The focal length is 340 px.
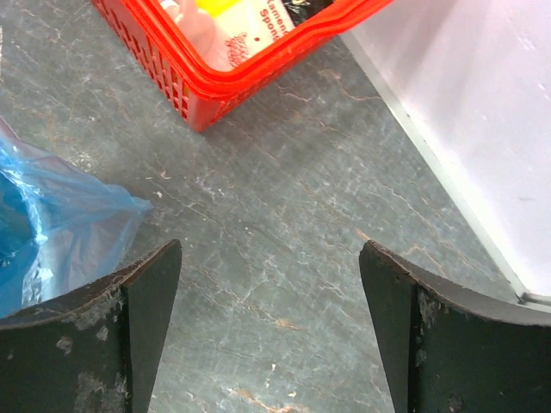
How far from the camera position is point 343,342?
0.47 meters

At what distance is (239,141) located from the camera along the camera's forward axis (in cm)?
45.0

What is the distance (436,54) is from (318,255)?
0.31 m

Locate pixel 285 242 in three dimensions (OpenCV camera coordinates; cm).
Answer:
(1.5, 4.7, 45.9)

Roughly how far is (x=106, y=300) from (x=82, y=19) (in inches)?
17.67

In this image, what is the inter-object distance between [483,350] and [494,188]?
0.54 metres

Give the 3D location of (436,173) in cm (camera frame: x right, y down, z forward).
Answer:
(26.2, -5.5, 54.0)

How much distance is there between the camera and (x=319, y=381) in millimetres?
459

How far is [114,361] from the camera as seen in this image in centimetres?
8.8

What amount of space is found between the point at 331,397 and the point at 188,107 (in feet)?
1.37

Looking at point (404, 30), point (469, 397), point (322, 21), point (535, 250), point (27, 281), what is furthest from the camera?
point (535, 250)

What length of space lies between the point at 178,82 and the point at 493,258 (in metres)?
0.56

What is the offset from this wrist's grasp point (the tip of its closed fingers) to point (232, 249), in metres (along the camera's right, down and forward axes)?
(-0.051, 0.036, 0.288)

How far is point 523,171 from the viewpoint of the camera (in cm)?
45.6

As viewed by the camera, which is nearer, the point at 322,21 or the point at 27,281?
the point at 27,281

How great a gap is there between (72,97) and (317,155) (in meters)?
0.32

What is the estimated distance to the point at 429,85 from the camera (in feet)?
1.59

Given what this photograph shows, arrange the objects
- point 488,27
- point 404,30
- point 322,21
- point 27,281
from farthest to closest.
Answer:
1. point 404,30
2. point 488,27
3. point 322,21
4. point 27,281

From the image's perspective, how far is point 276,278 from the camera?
452mm

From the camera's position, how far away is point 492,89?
1.372 ft

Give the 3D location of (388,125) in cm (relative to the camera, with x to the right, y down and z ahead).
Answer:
(17.7, -12.7, 51.9)

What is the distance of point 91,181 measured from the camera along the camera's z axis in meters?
0.16

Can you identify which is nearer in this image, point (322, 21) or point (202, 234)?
point (322, 21)

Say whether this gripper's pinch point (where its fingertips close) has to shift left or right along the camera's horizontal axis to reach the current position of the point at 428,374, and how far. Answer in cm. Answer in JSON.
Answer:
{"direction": "right", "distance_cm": 4.2}

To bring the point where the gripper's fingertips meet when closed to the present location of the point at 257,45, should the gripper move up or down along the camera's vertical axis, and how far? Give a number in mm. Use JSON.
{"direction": "up", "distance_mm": 182}

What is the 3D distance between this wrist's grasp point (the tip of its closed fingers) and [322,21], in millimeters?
163

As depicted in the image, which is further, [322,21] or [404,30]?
[404,30]
